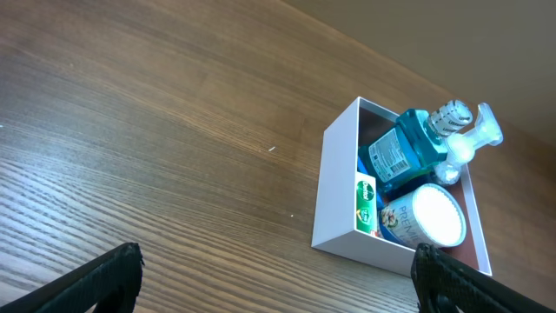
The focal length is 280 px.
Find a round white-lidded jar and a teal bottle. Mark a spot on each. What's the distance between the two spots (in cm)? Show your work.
Round white-lidded jar: pixel (421, 217), depth: about 34.0 cm
Teal bottle: pixel (404, 155), depth: about 35.6 cm
Gap in the image plane: about 7.7 cm
Depth gap = 35.6 - 34.0 = 1.6 cm
Straight-line distance = sqrt(gap in the image plane^2 + depth gap^2) = sqrt(7.7^2 + 1.6^2) = 7.9 cm
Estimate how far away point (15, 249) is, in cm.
24.6
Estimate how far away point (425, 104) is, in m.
0.612
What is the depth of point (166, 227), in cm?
30.1
